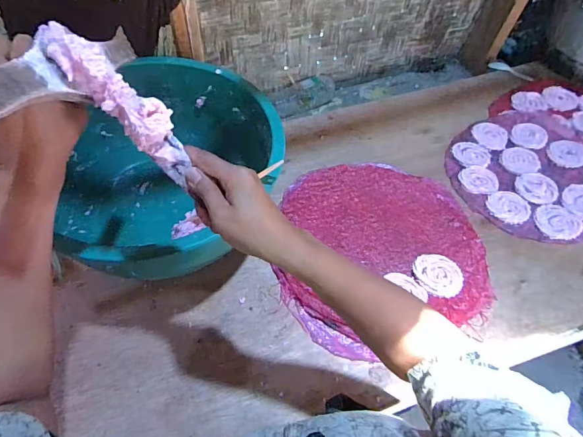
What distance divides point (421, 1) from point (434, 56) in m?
0.217

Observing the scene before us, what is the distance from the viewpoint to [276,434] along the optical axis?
0.363 meters

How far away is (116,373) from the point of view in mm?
571

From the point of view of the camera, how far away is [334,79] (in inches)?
43.34

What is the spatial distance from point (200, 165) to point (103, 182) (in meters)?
0.518

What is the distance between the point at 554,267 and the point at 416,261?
254 mm

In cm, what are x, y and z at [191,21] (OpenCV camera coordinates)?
(-20.1, -39.5, 75.8)

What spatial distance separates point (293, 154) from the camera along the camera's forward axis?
2.910 feet

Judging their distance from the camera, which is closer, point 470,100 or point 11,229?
point 11,229

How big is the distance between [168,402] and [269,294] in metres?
0.230

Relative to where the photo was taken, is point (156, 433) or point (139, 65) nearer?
point (156, 433)

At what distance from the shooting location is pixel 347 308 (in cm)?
37.7

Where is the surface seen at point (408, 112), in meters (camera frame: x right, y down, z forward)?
(0.289, -0.264, 0.982)

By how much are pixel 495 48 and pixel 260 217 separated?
110.2 centimetres

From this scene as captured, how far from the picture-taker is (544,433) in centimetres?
25.9

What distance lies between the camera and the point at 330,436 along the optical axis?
0.336 m

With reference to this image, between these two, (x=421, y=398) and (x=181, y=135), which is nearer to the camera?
(x=421, y=398)

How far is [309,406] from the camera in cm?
57.2

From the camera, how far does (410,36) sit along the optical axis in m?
1.114

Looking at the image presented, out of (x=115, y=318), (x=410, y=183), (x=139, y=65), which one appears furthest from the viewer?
(x=410, y=183)

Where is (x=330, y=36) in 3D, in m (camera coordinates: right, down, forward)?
(0.100, -0.477, 1.014)

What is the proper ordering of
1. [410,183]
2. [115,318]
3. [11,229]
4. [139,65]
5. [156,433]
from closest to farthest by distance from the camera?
[11,229] → [156,433] → [115,318] → [139,65] → [410,183]
